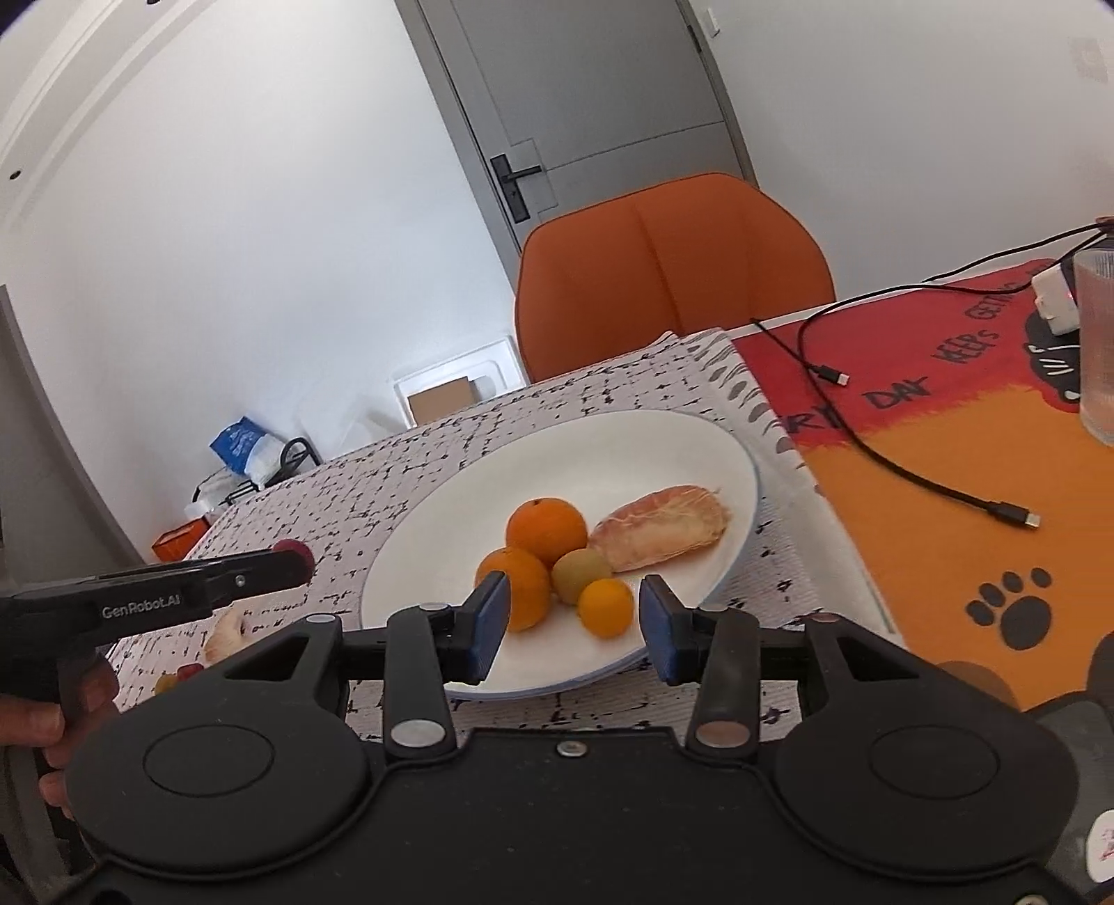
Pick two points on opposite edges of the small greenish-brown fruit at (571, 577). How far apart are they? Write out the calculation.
True size ≈ 2.7 cm
Endpoints: (554, 590), (602, 556)
Size in pixels = √((602 − 554)² + (590 − 556)²) = 59 px
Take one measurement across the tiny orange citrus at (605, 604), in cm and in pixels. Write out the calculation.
True size ≈ 2.6 cm
Endpoints: (605, 578), (605, 640)
Size in pixels = 640 − 578 = 62 px
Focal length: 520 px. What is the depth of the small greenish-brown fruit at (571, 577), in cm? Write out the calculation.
Depth = focal length × true size / size in pixels = 520 × 2.7 / 59 = 23.8 cm
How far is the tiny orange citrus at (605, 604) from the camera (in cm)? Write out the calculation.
Depth = focal length × true size / size in pixels = 520 × 2.6 / 62 = 21.8 cm
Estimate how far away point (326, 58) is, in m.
1.254
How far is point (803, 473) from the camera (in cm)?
24.9
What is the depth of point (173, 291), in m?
1.628
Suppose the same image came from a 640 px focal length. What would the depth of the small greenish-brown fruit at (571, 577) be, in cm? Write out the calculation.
Depth = focal length × true size / size in pixels = 640 × 2.7 / 59 = 29.3 cm
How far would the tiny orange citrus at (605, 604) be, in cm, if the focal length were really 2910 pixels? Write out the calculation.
Depth = focal length × true size / size in pixels = 2910 × 2.6 / 62 = 122.0 cm
